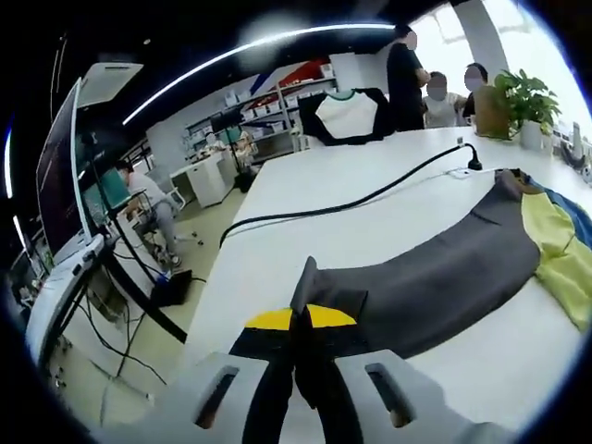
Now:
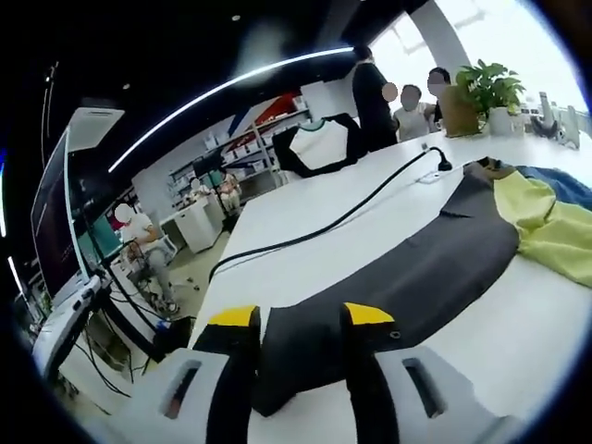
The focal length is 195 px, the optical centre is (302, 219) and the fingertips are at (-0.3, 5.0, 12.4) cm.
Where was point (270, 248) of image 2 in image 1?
[288, 216]
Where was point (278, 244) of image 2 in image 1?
[297, 213]
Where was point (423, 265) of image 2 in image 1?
[450, 264]
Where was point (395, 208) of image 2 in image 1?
[425, 197]
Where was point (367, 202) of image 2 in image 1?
[397, 184]
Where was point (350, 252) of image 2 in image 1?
[376, 234]
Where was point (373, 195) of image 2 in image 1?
[404, 179]
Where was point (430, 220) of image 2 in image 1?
[460, 218]
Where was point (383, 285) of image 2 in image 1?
[409, 277]
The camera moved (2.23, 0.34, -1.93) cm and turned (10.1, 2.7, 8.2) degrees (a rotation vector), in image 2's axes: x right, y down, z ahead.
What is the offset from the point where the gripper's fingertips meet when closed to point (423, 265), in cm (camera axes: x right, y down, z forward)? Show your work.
In image 1: (450, 264)
Lens distortion: too large to triangulate
Estimated depth ≈ 15.5 cm
Right of the camera ≈ 11.4 cm
Down from the camera ≈ 4.3 cm
From the fingertips = (right, down, depth) - fingertips = (11.4, 4.3, 15.5) - (-0.3, 5.0, 12.4) = (11.7, -0.7, 3.1) cm
Between the fingers? no
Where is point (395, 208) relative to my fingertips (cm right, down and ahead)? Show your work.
In image 1: (425, 197)
Lens distortion: too large to triangulate
Estimated depth ≈ 28.9 cm
Right of the camera ≈ 15.0 cm
Down from the camera ≈ -1.8 cm
From the fingertips = (right, down, depth) - fingertips = (15.0, -1.8, 28.9) - (-0.3, 5.0, 12.4) = (15.3, -6.8, 16.5) cm
Between the fingers? no
